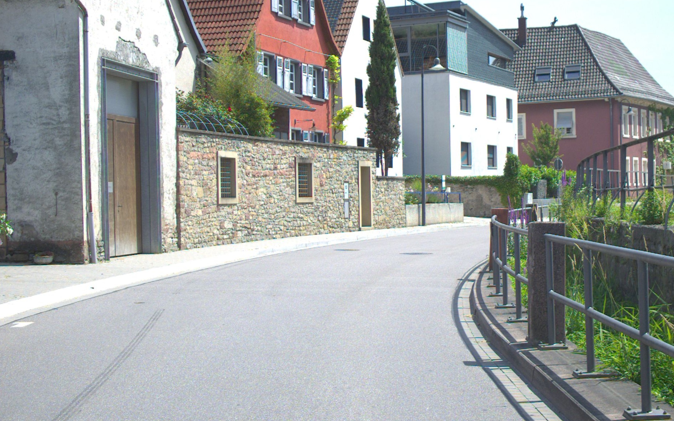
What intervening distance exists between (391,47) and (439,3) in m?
21.6

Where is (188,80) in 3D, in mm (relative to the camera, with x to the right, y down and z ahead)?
(-4366, -3807, 36261)

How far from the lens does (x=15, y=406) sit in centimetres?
887

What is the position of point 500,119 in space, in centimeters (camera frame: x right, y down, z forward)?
(928, -514, 7006)

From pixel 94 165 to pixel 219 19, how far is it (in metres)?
18.2

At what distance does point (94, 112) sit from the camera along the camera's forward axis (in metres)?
24.4

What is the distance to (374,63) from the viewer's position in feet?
168

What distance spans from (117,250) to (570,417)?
59.4 feet

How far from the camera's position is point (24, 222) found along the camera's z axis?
80.4 feet

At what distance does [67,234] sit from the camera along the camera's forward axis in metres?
24.4

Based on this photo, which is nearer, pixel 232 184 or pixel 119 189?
pixel 119 189

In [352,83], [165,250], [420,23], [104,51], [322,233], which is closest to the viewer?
[104,51]

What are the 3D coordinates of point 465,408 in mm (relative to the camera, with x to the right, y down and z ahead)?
(926, 1416, 8868)

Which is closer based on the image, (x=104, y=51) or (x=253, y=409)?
(x=253, y=409)

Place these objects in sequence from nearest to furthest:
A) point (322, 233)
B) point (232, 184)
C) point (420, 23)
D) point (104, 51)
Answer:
point (104, 51) < point (232, 184) < point (322, 233) < point (420, 23)

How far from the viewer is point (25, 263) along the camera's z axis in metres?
24.1

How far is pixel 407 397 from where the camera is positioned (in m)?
9.33

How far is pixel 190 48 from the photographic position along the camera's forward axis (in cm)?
3021

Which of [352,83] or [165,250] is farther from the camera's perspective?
[352,83]

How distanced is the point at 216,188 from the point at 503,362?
2064 cm

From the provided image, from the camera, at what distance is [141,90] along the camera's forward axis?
93.2 ft

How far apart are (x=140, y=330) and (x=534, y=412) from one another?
6161mm

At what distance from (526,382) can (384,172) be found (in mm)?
33873
